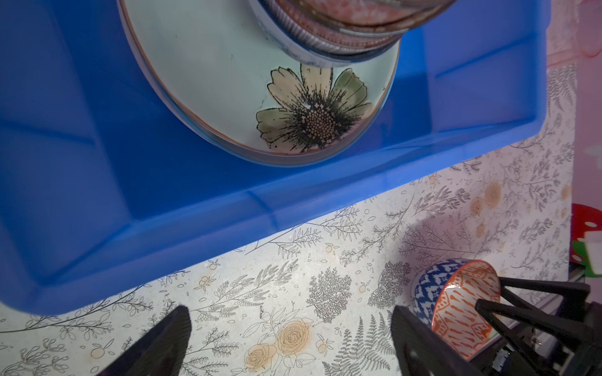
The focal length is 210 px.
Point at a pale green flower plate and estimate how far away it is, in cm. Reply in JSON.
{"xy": [283, 111], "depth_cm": 16.6}
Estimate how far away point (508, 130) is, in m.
0.17
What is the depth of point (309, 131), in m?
0.17
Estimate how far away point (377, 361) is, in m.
0.29
